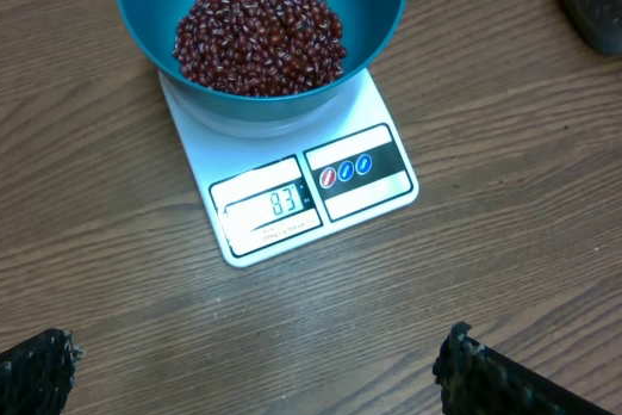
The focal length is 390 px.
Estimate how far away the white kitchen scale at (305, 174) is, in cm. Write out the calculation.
Actual size: about 15.0 cm
Edges: (194, 174), (382, 103)
Size in the image = sqrt((382 - 194)^2 + (174 - 103)^2) = 201 px
Depth = focal length * actual size / size in the image = 390 * 15.0 / 201 = 29.1 cm
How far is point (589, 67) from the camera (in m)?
0.326
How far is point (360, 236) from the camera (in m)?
0.290
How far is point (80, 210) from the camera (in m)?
0.292
